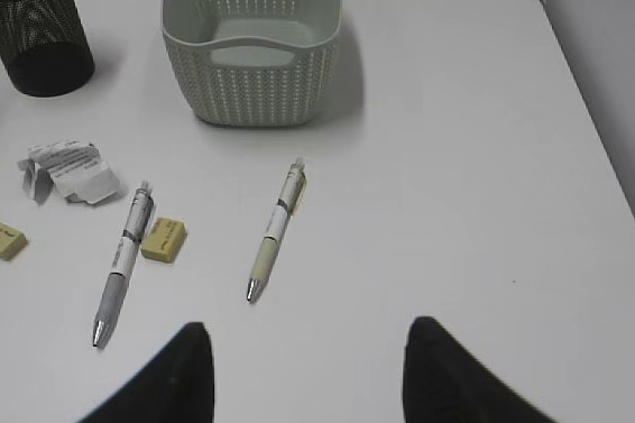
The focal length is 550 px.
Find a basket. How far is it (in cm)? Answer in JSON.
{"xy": [251, 61], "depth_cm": 46.1}
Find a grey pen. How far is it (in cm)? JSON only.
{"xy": [141, 207], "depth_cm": 42.5}
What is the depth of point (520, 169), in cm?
47.7
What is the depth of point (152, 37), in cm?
57.4
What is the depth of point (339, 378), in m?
0.355
